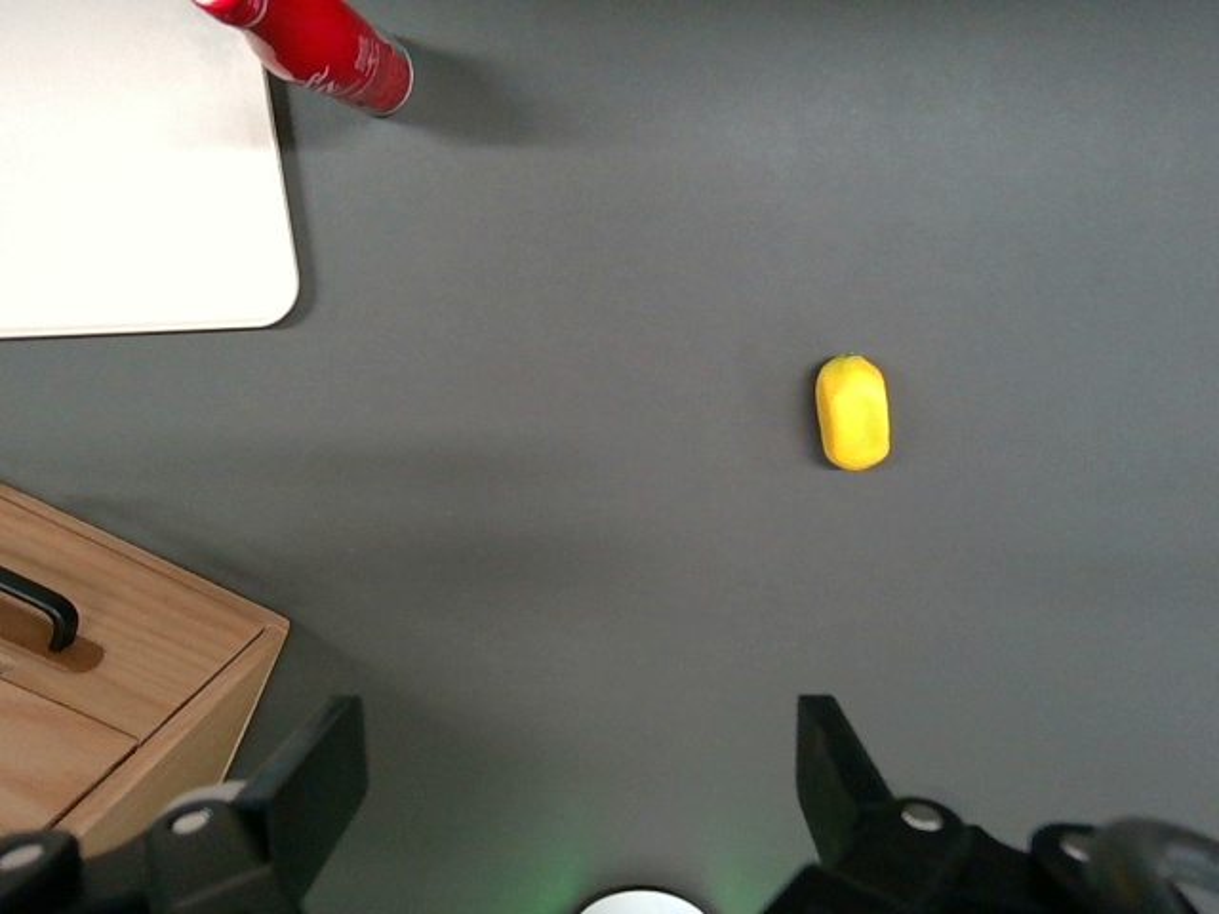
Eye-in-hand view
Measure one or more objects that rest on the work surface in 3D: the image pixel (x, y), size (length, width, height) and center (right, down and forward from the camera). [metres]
yellow toy corn: [850, 391]; [0.078, 0.045, 0.048]; [0.165, -0.034, 0.510] m

